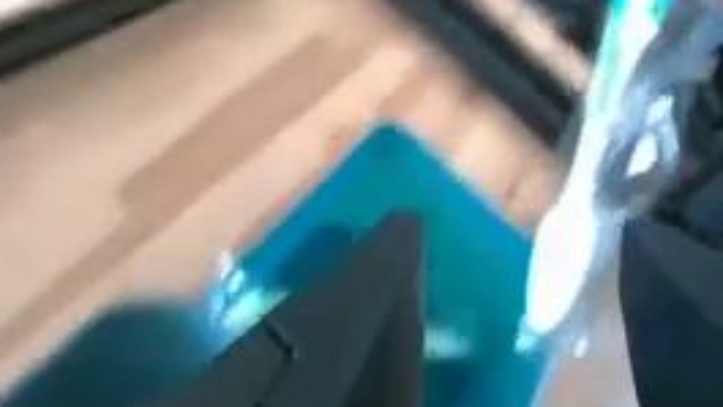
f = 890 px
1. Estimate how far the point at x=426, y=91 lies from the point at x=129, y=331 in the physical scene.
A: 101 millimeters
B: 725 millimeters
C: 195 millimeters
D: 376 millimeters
D
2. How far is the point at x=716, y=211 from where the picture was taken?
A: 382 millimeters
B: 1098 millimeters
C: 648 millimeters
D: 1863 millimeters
C
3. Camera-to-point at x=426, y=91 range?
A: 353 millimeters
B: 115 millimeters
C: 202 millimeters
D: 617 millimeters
D
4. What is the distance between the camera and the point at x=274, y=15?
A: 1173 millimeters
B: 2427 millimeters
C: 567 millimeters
C
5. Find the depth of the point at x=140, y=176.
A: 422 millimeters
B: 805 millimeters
A
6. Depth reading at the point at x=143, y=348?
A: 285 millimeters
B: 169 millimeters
A
